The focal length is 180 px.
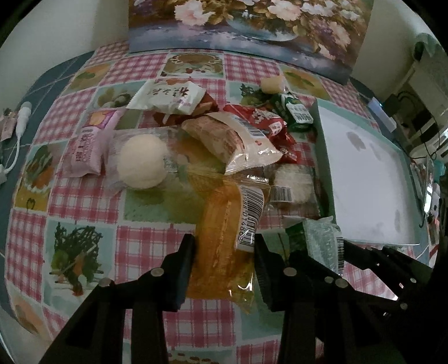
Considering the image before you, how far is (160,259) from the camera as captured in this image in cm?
15.3

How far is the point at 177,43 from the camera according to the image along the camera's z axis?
309mm

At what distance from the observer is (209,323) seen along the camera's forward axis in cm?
12.9

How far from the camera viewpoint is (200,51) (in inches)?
12.73

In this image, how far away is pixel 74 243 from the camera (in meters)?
0.141

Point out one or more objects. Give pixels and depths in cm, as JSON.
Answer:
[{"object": "orange bread pack", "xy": [227, 240], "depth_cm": 9.8}, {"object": "bench", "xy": [86, 197], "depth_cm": 16.5}]

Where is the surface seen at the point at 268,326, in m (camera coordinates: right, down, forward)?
(0.047, 0.144, 0.132)

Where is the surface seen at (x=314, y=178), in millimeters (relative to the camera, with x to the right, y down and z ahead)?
(116, -5, 207)

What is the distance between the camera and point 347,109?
0.313m

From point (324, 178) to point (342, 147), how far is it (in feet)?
0.331

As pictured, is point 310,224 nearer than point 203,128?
Yes

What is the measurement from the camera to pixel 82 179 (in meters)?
0.172

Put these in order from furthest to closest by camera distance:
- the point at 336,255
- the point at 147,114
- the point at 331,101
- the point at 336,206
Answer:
the point at 331,101
the point at 147,114
the point at 336,206
the point at 336,255

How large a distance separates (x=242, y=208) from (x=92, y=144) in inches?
6.98

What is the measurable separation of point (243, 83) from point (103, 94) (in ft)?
0.829

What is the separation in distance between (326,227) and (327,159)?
101mm

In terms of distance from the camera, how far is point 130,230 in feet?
0.527
